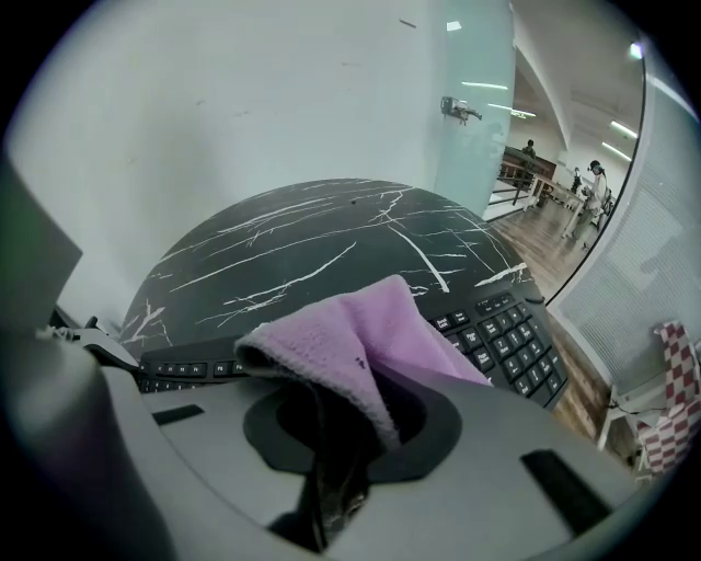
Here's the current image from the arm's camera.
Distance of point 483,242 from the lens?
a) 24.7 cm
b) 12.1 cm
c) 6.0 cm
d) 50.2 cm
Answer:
a)
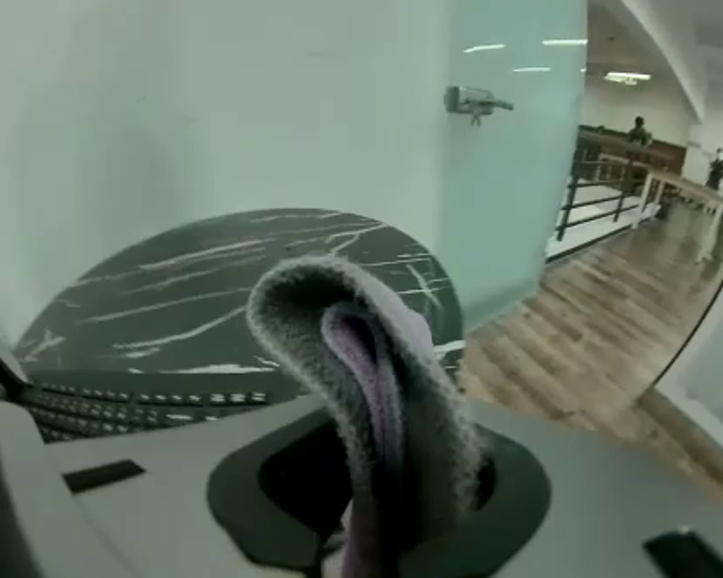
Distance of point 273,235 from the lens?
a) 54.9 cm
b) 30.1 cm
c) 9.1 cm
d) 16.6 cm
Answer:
a)
